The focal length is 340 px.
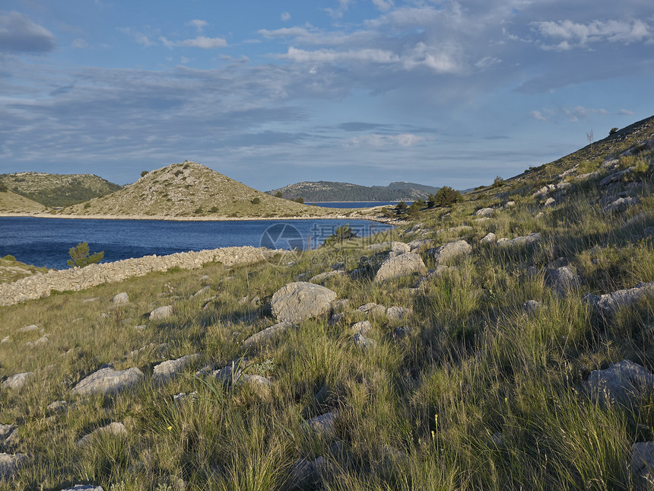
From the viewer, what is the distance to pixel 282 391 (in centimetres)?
334

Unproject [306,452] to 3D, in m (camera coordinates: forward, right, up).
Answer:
(2.43, -0.15, -1.49)

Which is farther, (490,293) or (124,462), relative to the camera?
(490,293)

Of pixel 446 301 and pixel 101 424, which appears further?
pixel 446 301

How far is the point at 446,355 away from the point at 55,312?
14085 mm

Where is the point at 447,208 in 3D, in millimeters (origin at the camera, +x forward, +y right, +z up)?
(20438, 7285, 2206)

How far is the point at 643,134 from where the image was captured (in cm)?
3878

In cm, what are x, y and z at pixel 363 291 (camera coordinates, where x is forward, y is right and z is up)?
(607, 65, -83)

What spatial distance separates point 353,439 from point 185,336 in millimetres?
4547

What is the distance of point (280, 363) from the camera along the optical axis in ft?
12.9

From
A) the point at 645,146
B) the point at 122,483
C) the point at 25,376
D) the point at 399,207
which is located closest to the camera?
the point at 122,483

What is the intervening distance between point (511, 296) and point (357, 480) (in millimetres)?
3401

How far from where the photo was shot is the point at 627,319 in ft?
10.0

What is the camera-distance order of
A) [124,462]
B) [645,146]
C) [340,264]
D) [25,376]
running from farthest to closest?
[645,146] > [340,264] > [25,376] > [124,462]

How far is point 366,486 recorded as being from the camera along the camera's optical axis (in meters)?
1.99

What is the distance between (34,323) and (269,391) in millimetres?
11755

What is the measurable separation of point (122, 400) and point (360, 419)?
2776 mm

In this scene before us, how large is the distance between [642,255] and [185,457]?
536cm

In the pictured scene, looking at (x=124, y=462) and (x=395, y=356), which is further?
(x=395, y=356)

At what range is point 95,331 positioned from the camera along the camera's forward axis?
317 inches

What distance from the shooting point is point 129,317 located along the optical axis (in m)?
9.27

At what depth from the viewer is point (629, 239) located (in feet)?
16.5

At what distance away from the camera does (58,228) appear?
67.8 meters
